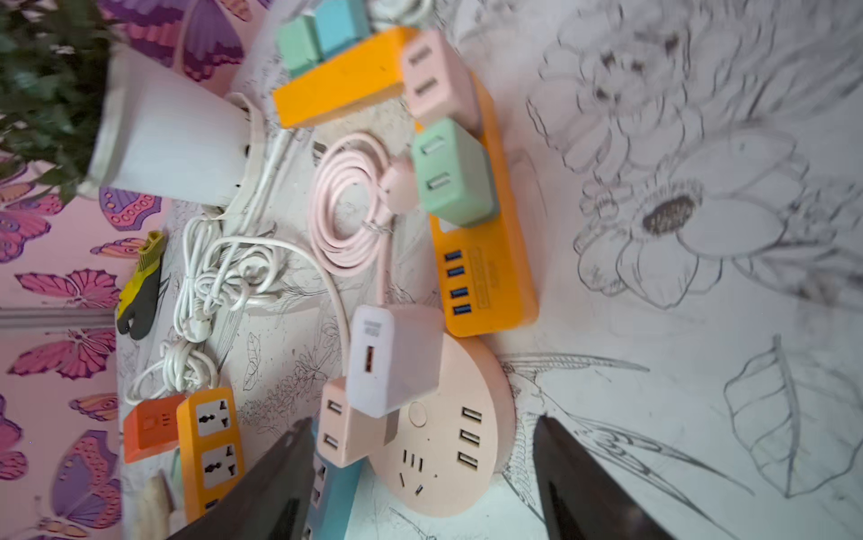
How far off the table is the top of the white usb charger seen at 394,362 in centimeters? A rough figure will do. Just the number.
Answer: 8
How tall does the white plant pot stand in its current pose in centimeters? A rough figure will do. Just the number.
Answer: 14
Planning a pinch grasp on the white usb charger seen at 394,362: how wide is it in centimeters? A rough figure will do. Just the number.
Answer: 6
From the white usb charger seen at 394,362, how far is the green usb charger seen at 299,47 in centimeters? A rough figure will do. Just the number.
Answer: 27
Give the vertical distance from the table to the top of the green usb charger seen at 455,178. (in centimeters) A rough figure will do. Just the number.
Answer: 8
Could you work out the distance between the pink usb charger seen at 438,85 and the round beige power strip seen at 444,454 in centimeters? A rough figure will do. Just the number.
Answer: 19
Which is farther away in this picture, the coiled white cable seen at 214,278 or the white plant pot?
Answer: coiled white cable
